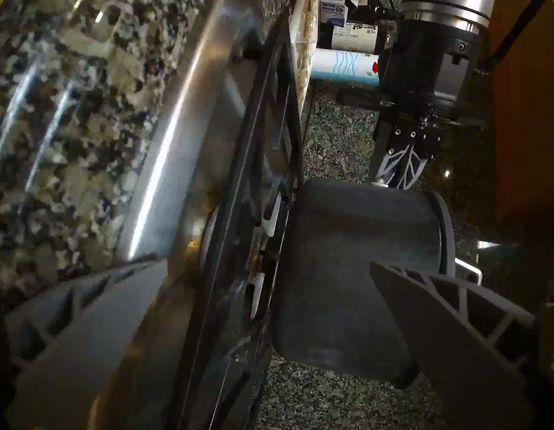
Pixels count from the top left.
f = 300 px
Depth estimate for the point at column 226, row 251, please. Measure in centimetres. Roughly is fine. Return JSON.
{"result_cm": 15}
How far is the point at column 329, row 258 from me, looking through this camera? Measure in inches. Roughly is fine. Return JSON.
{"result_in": 7}
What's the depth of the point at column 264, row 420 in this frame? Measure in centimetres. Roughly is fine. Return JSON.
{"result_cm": 61}
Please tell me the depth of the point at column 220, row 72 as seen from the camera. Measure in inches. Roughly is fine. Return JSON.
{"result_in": 6}
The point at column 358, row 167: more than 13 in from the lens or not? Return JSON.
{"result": true}
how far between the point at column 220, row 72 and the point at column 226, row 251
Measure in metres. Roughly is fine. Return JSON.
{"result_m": 0.10}
